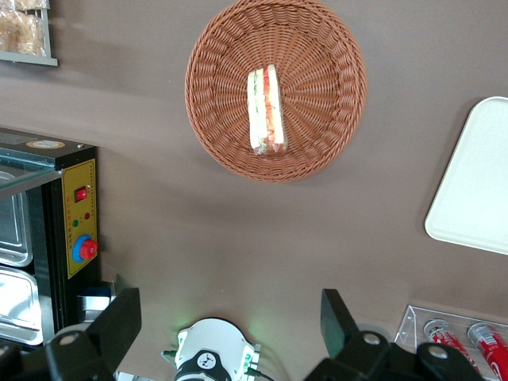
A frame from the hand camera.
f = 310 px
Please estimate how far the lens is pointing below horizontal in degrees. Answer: Around 70°.
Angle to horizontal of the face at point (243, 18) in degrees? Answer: Around 60°.
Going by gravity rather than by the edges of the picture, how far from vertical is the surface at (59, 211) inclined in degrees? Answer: Around 17°.
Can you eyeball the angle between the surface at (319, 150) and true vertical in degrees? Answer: Around 31°.
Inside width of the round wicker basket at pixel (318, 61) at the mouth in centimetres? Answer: Around 27.4 cm.
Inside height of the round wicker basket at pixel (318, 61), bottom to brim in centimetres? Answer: Around 4.8 cm.
